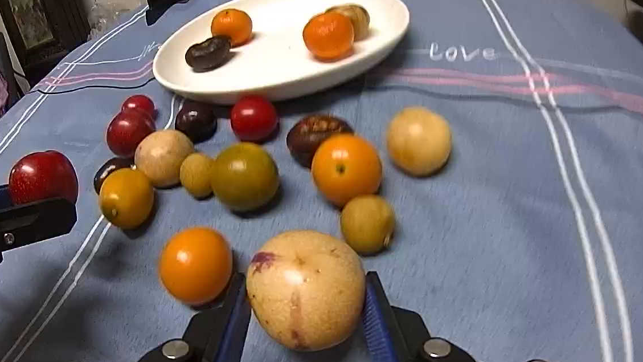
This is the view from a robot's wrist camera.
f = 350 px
With the blue cloth at (586, 214) as the reference, is the green-yellow fruit at (368, 219) to its left or right in the image?
Answer:
left
With an aperture of 1 centimetre, is the gripper too narrow for the green-yellow fruit at (368, 219)?
Answer:
yep
Work out the camera-relative left/right, up/down and forward/back move that takes the white plate at (276, 67) to the spot where the green-yellow fruit at (368, 219) is. Roughly is fine.
Answer:
6 centimetres right, 13 centimetres down, 14 centimetres back
Which way, up or down in the image, would the white plate at (276, 67) have to slide to end up at the blue cloth at (586, 214)?
Answer:
down
Would carrying the blue cloth at (586, 214) to the white plate at (276, 67) move it farther from the camera or closer to the camera?
Answer:
farther
